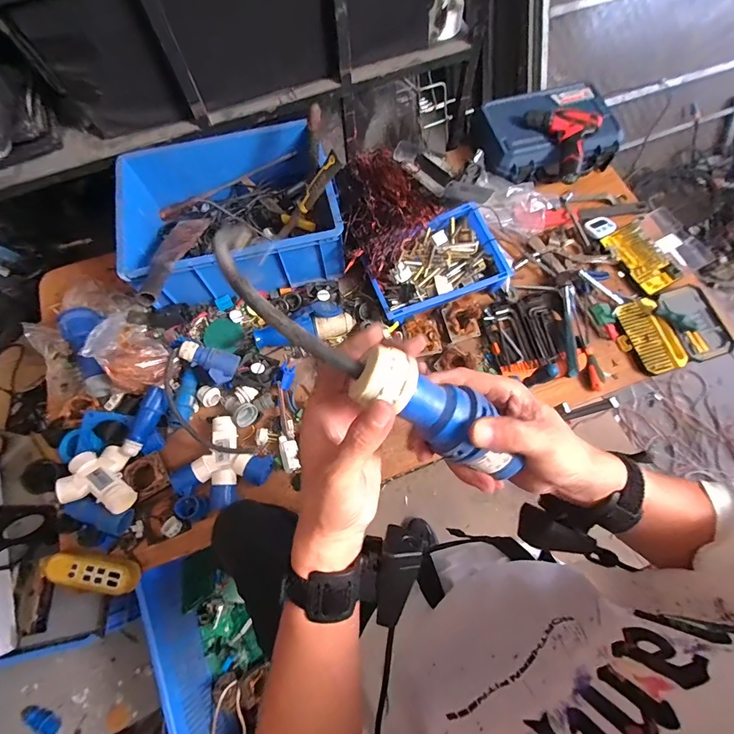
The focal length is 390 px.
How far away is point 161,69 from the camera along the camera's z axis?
2.804 feet

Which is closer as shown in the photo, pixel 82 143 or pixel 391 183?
pixel 391 183

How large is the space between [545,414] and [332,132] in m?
1.359

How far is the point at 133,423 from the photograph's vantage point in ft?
2.750

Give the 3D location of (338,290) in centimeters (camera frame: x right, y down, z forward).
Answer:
(-7.1, -19.1, 97.0)

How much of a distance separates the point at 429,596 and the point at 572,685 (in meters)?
0.281

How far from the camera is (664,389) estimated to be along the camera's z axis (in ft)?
5.780

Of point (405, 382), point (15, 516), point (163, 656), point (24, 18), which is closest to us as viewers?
point (405, 382)

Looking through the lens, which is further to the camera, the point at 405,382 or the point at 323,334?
the point at 323,334

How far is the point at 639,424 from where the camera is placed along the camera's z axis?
5.500ft

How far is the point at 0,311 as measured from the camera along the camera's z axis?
1337mm

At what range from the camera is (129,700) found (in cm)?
127.9

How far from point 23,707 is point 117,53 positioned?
6.373ft

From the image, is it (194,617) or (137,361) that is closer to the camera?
(137,361)

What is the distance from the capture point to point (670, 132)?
2063 millimetres

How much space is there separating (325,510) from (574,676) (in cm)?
19.8

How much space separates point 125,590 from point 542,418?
2.815ft

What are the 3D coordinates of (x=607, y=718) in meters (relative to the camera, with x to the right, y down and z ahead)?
(0.135, 0.197, 0.217)

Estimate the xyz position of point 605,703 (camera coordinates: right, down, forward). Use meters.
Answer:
(0.139, 0.196, 0.224)

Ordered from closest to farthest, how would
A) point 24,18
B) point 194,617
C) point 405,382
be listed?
point 405,382
point 24,18
point 194,617

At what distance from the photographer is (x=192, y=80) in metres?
0.866

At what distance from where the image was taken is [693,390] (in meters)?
1.770

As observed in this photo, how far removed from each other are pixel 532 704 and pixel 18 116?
4.309ft
